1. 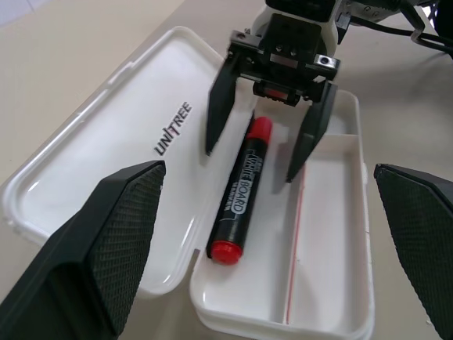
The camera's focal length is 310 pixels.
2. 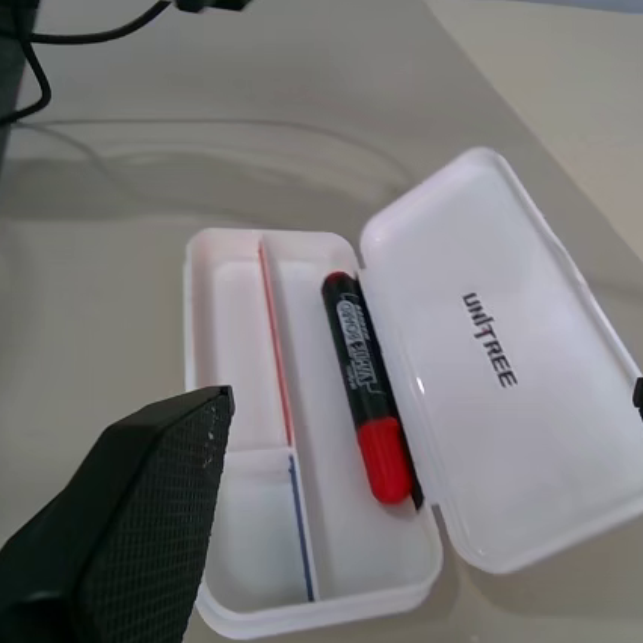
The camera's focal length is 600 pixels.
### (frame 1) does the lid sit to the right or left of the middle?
left

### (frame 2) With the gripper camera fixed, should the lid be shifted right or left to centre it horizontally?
left

